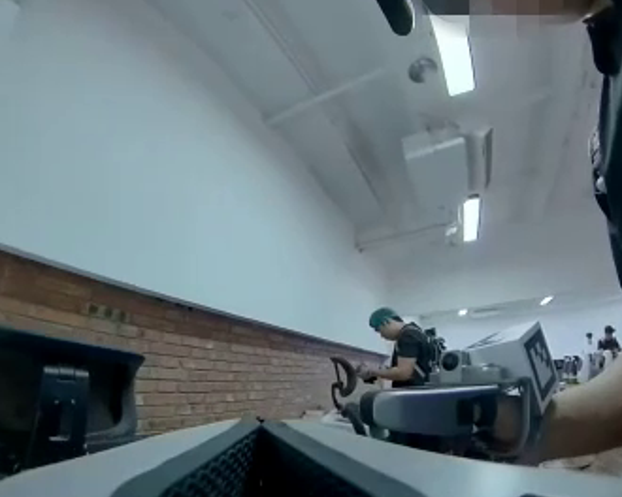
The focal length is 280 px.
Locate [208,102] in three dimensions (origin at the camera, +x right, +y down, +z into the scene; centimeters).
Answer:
(-63.3, -97.1, 169.4)

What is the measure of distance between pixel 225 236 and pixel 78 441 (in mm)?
1441

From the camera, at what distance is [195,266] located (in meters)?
1.35

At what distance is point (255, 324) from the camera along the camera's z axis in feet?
5.96

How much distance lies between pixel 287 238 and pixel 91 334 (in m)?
1.58

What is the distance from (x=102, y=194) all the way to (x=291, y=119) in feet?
5.92

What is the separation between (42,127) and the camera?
0.74 meters

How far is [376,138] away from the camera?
9.321ft

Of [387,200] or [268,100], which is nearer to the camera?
[268,100]

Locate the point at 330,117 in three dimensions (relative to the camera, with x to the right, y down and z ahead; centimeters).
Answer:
(19.3, -113.9, 243.0)

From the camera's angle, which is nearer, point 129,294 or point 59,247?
point 59,247

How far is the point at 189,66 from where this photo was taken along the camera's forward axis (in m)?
1.58

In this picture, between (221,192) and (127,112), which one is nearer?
(127,112)

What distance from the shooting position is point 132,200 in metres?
1.08

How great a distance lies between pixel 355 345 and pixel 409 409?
10.357ft

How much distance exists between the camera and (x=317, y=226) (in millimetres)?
2830

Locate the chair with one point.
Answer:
(0, 415)

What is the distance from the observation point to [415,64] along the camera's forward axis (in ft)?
5.64
